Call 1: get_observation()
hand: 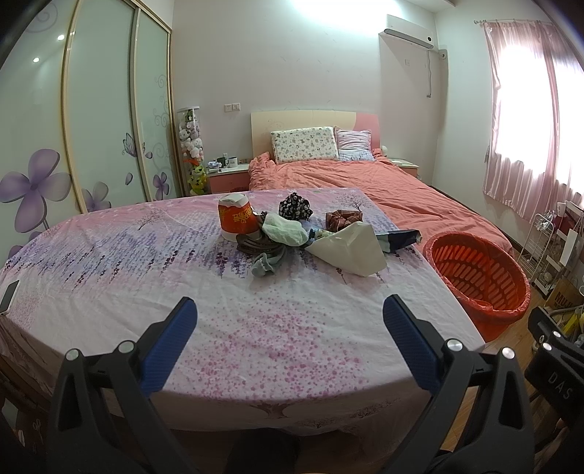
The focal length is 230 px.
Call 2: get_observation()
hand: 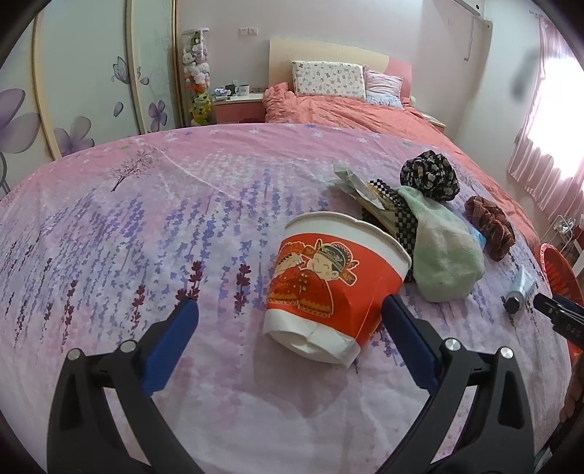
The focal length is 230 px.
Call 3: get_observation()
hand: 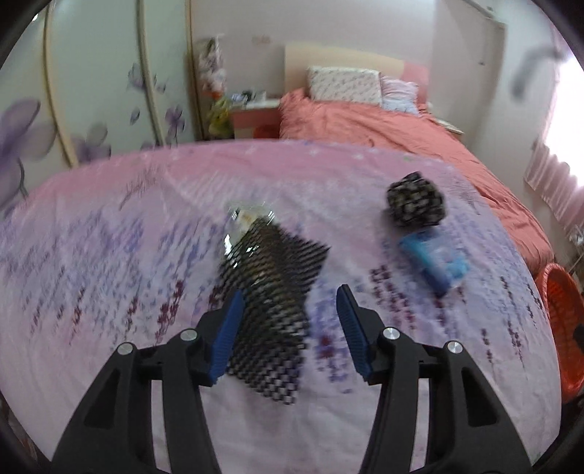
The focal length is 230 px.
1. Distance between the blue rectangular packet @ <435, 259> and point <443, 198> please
0.07 m
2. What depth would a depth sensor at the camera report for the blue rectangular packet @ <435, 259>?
0.18 m
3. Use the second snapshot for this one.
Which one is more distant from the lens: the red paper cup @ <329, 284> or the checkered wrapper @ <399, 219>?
the checkered wrapper
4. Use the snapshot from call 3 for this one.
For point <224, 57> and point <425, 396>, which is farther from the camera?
point <224, 57>
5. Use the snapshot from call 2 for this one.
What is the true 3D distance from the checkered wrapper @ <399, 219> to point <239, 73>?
2.18 m
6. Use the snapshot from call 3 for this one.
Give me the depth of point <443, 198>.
0.20 m
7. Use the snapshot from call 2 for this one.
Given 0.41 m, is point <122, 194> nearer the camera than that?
yes
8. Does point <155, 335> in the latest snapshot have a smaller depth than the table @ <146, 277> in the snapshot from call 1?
yes
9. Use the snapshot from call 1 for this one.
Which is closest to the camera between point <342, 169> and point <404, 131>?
point <342, 169>
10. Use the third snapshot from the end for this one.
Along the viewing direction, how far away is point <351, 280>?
0.32 m
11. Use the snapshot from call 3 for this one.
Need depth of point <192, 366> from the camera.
0.06 m
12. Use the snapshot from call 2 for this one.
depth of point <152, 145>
0.32 m
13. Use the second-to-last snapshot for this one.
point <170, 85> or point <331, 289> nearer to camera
point <331, 289>
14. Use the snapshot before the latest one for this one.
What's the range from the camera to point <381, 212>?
0.18 m
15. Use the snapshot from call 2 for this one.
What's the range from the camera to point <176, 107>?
1.68 m
